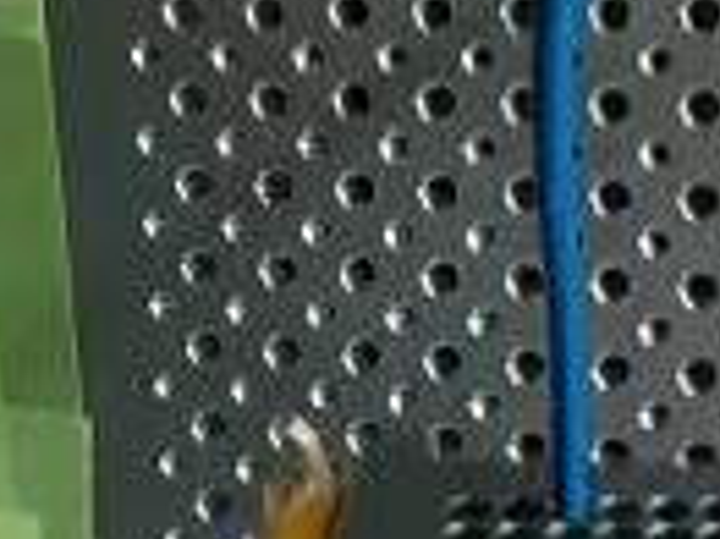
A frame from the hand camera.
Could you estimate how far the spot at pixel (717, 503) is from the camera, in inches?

4.5 in

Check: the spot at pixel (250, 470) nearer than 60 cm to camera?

yes

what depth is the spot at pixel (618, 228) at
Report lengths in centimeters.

36.2 cm

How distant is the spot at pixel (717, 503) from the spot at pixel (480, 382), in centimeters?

26.7 cm

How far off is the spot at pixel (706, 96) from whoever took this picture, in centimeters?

35.3 cm

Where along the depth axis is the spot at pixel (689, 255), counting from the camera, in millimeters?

358 mm

